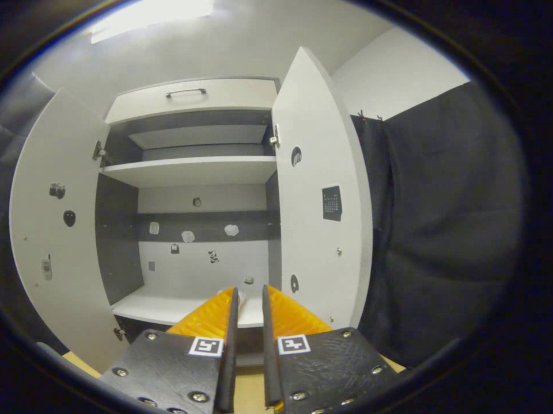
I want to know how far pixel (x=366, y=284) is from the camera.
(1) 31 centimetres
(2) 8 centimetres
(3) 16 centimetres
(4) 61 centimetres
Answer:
(3)
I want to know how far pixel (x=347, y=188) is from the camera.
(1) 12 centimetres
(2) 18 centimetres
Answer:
(2)
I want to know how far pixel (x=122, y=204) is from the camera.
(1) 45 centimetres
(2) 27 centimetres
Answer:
(1)
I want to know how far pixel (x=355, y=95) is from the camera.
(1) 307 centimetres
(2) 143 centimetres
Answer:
(2)
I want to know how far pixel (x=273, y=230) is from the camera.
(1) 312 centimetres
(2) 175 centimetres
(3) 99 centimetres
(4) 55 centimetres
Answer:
(4)
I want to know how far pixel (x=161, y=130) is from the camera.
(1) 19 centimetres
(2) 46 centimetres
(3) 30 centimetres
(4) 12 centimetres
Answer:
(2)
